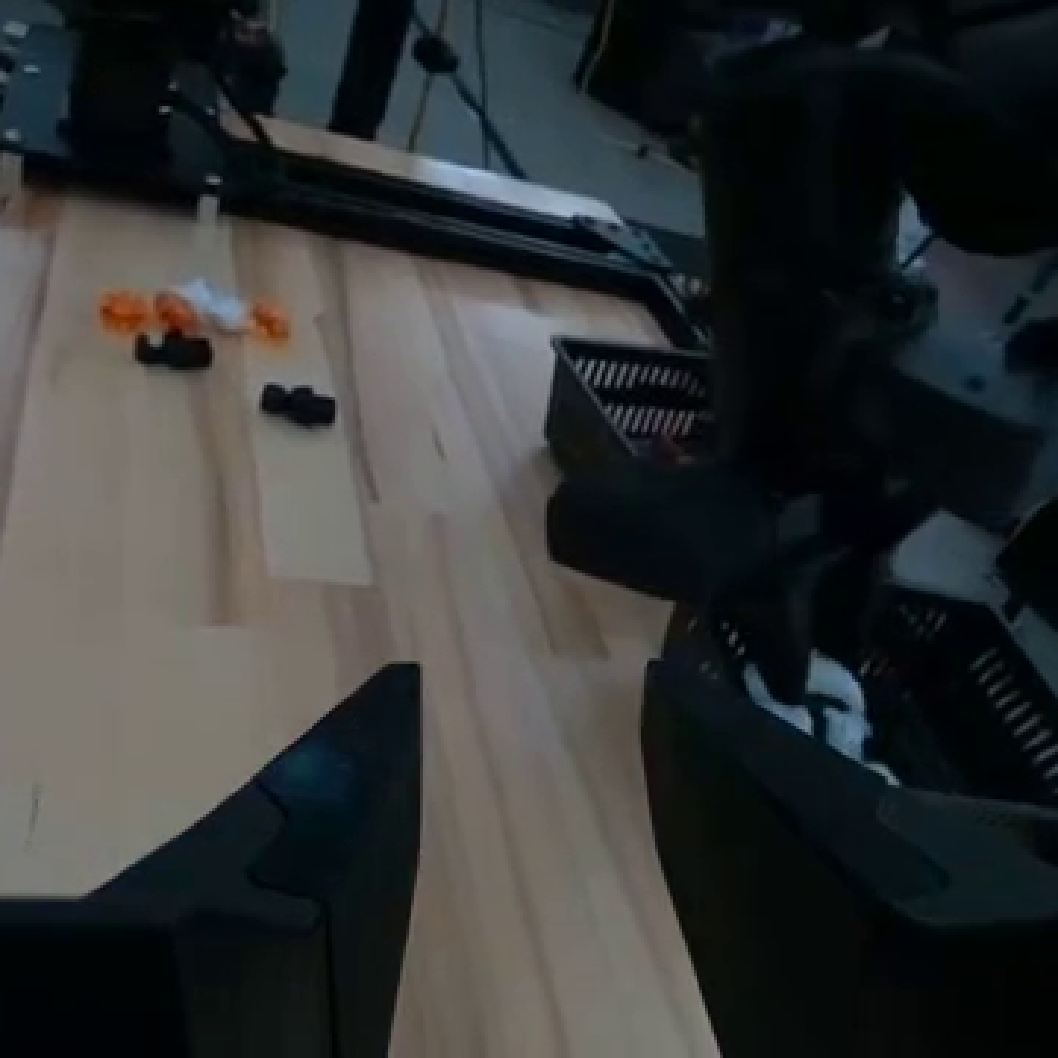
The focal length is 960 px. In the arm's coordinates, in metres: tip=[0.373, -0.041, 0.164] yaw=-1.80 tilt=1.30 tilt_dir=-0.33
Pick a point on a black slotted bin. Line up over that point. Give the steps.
Black slotted bin: pixel (980, 745)
Spot straight below the gripper: below the picture
Error right in the picture ≈ 0.275 m
Error up in the picture ≈ 0.183 m
Picture right, in the arm's axes = (cos(yaw), sin(yaw)) = (cos(-1.80), sin(-1.80)) = (-0.227, -0.974)
Picture up, in the arm's axes = (-sin(yaw), cos(yaw)) = (0.974, -0.227)
Move = error right × picture right + error up × picture up = 0.275 × (-0.227, -0.974) + 0.183 × (0.974, -0.227) = (0.116, -0.309) m
Goal = tip + move = (0.373, -0.041) + (0.116, -0.309) = (0.489, -0.350) m
Length of the move = √(0.116² + (-0.309)²) = 0.330 m
Lined up to begin with (within 0.02 m)? 0.330 ≥ 0.02, so no
